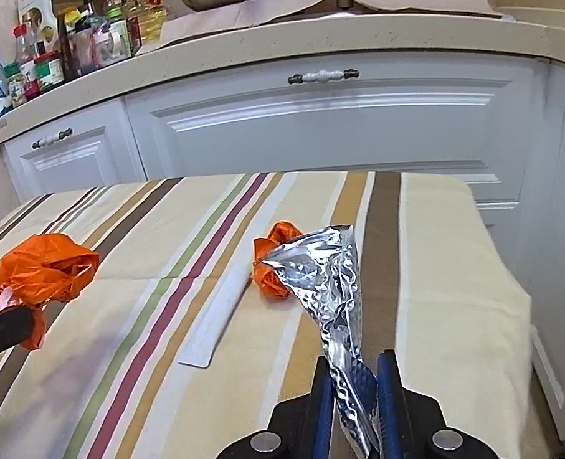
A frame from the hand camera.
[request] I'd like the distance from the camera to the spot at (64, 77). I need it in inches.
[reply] 29.2 inches
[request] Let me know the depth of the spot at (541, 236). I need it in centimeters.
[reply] 65.5 centimeters
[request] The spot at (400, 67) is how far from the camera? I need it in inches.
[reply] 23.4 inches
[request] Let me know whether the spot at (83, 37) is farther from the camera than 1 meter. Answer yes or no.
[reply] No
